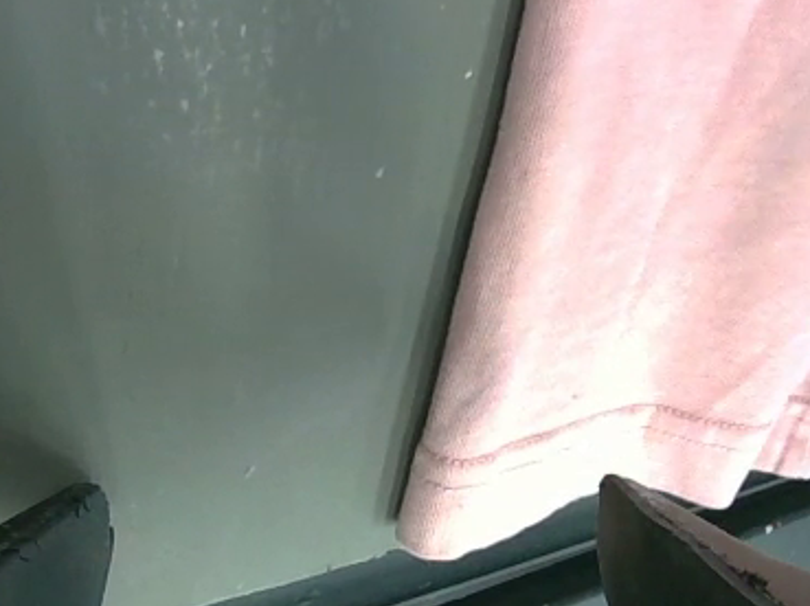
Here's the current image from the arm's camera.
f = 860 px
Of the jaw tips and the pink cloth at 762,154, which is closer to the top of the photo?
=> the pink cloth at 762,154
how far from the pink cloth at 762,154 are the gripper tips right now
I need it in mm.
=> 122 mm
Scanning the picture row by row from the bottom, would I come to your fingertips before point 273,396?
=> yes
